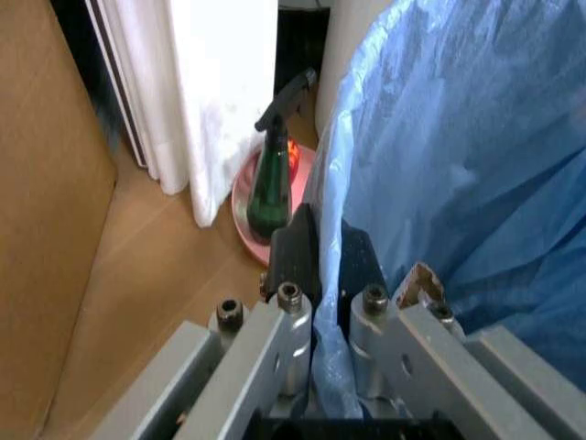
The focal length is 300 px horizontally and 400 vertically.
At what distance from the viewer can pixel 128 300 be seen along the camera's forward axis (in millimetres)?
462

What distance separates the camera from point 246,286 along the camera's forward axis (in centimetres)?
49.7

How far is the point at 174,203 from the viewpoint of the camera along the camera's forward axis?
538mm

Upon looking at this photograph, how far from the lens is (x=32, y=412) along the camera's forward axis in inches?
13.99

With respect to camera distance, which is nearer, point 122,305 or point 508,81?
point 508,81

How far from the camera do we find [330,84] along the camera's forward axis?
0.573m

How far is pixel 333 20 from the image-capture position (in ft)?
1.706

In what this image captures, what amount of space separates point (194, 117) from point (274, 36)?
0.153m

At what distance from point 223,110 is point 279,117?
98 mm

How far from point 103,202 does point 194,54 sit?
10.68 inches

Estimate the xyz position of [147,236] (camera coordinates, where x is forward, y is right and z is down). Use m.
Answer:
(0.507, -0.243, 0.020)

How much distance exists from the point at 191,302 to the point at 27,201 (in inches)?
8.99

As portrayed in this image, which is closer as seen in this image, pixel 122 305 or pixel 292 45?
pixel 122 305

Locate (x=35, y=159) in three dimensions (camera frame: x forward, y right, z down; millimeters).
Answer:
(338, -291, -53)

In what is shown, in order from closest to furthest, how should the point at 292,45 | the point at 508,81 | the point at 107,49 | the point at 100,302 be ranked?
the point at 508,81 → the point at 107,49 → the point at 100,302 → the point at 292,45

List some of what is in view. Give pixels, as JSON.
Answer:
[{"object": "trash bin", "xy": [476, 155]}]

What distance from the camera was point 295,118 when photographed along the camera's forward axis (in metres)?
0.662

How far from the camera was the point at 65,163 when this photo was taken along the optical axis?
388 millimetres
